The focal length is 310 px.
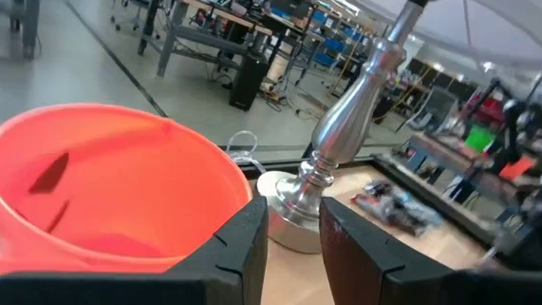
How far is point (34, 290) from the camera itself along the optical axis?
34 mm

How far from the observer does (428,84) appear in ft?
13.49

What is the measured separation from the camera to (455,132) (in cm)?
220.4

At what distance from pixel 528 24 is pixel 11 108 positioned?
8.036 ft

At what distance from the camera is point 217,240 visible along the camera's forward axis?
7.1 centimetres

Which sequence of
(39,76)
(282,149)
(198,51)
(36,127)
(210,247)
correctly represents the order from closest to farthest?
(210,247) < (36,127) < (39,76) < (282,149) < (198,51)

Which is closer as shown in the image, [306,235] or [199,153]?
[199,153]

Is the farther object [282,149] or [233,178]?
[282,149]

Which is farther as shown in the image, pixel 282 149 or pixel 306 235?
pixel 282 149

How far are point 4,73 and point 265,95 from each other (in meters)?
2.91

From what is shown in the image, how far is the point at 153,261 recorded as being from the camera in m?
0.14

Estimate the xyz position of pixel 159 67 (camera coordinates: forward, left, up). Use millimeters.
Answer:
(3594, 1297, 987)

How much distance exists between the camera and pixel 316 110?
4.80 meters

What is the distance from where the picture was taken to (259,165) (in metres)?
0.48

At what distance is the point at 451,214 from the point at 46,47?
3.48m

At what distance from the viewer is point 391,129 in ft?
14.59

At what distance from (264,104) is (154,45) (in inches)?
61.54

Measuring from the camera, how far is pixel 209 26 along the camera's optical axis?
11.383 feet

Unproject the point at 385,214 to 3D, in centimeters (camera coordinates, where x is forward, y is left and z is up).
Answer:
(54.9, -20.6, -11.1)

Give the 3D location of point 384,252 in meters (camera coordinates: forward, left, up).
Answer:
(0.066, -0.025, -0.022)

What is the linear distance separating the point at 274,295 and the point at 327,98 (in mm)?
4982

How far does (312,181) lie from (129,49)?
4011 millimetres

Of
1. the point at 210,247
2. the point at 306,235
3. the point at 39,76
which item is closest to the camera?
the point at 210,247
